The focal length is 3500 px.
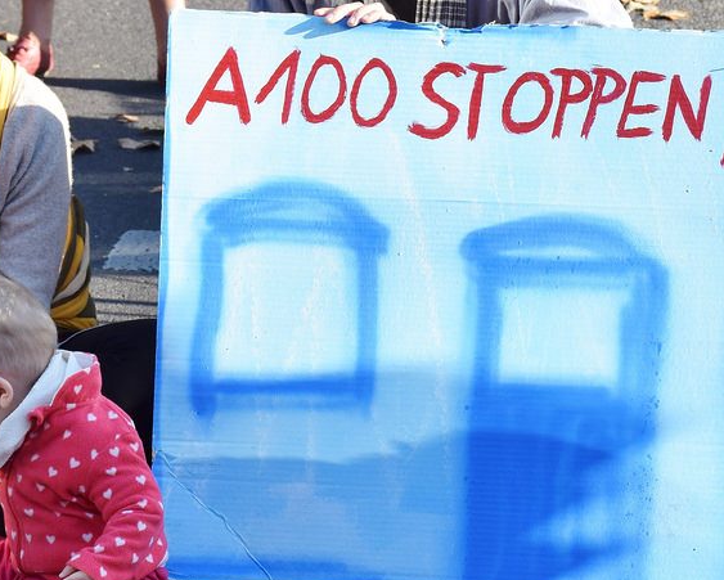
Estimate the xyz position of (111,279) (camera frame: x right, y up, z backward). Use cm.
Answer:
(-63, 3, -871)

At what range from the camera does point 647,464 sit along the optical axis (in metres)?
5.83

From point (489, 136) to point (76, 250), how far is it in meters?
1.10

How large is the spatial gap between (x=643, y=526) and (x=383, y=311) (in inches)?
22.2

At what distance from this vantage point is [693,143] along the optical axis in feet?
19.2

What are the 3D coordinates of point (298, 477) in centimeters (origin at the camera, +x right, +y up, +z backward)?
(-11, -32, -594)

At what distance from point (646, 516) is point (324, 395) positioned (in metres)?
0.58

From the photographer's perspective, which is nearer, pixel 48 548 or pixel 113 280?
pixel 48 548

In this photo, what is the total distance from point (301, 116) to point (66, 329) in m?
0.91

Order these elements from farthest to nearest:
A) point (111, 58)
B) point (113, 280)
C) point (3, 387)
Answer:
point (111, 58)
point (113, 280)
point (3, 387)

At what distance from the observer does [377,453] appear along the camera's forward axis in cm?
592

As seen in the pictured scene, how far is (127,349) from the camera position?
20.9ft

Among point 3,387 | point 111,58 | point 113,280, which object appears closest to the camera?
point 3,387

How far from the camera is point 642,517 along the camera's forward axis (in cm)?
584

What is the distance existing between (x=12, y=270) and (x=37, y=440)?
0.74 metres

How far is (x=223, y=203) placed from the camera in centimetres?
594

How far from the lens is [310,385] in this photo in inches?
234

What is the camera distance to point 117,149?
10.5m

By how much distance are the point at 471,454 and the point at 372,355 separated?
0.77ft

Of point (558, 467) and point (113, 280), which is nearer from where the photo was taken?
point (558, 467)

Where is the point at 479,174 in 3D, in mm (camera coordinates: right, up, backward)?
(197, 195, -5903)

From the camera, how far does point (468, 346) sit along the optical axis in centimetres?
590

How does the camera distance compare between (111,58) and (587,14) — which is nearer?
(587,14)
